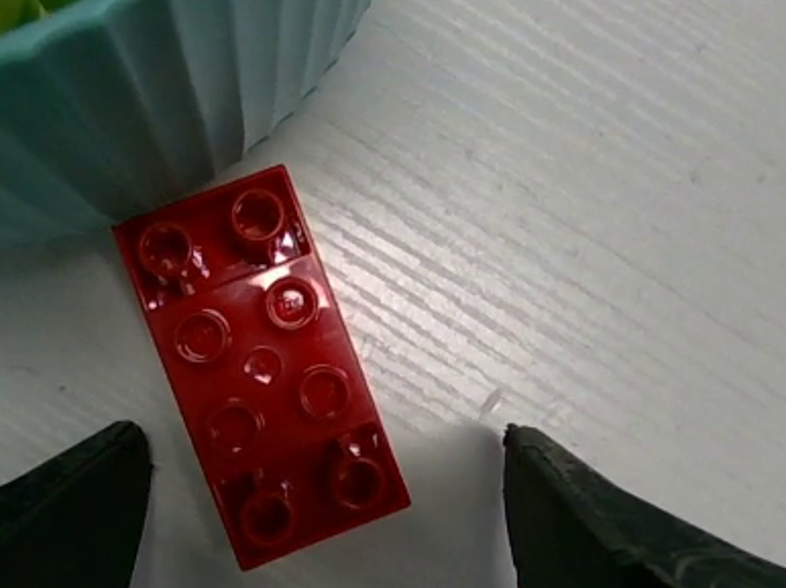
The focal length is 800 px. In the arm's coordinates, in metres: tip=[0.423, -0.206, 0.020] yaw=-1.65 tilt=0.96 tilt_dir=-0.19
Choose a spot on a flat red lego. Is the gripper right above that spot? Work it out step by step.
Flat red lego: at (261, 363)
Where the gripper would land: (322, 443)
Gap right in the image: about -0.012 m
Gap up in the image: about 0.014 m
Image right, in the arm's axes = (cos(yaw), sin(yaw)) = (cos(-1.65), sin(-1.65)) = (-0.079, -0.997)
Image up, in the arm's axes = (-sin(yaw), cos(yaw)) = (0.997, -0.079)
Move = gap right * image right + gap up * image up = -0.012 * (-0.079, -0.997) + 0.014 * (0.997, -0.079) = (0.015, 0.011) m
New position = tip + move = (0.423, -0.206) + (0.015, 0.011) = (0.438, -0.195) m
Length of the move = sqrt(0.015^2 + 0.011^2) = 0.019 m
Lined up (within 0.02 m)? 0.019 < 0.02, so yes
